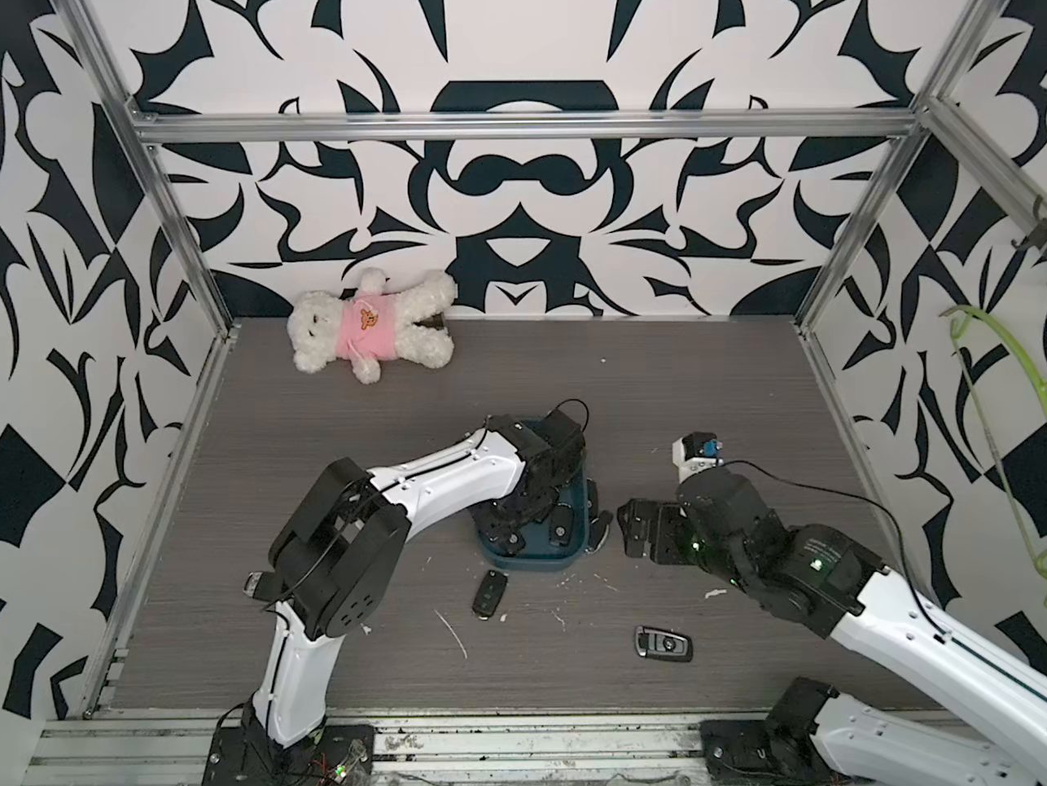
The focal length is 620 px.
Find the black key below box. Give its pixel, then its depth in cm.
(490, 590), 87.3 cm
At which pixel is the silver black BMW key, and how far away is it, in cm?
(660, 644), 82.7 cm
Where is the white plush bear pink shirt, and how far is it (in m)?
(367, 328), 1.103 m
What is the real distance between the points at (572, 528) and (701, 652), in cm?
23.9
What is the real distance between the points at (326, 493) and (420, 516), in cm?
8.2
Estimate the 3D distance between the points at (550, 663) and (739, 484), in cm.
41.6
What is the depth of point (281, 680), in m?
0.587
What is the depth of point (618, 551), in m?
0.926
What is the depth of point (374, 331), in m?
1.098
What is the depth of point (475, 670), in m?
0.826
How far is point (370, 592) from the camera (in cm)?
51.1
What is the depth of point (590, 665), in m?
0.829
